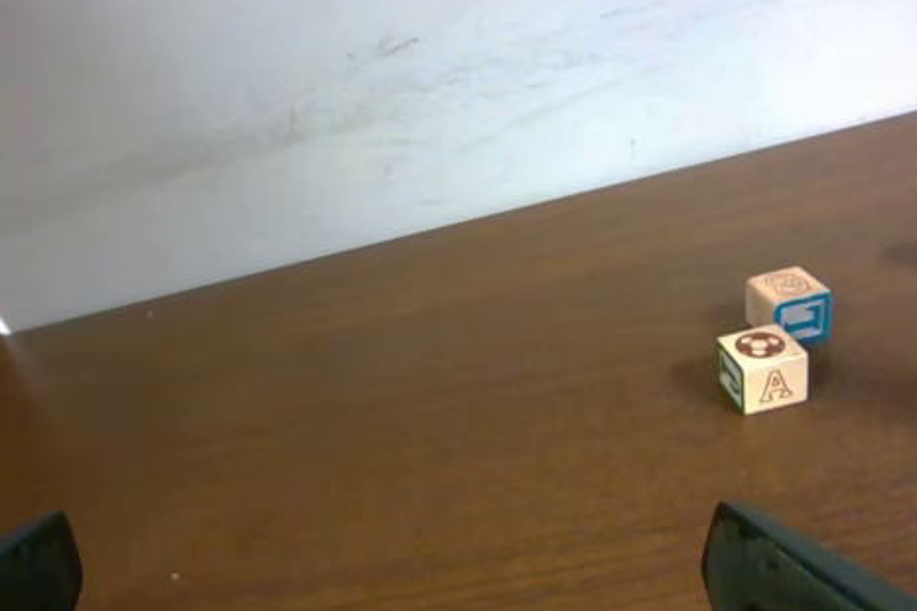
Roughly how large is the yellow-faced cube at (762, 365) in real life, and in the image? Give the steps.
Real size ≈ 3.8 cm
Edge pixels: (754, 330), (772, 407)
Size in the image = √((772 - 754)² + (407 - 330)²) = 79 px
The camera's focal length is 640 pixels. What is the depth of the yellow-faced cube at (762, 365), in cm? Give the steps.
Depth = focal length × real size / size in the image = 640 × 3.8 / 79 = 30.8 cm
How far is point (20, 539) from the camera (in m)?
0.08
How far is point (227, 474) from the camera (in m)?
0.40
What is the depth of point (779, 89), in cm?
54.6
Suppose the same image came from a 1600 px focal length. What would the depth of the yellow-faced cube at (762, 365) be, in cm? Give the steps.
Depth = focal length × real size / size in the image = 1600 × 3.8 / 79 = 77.0 cm
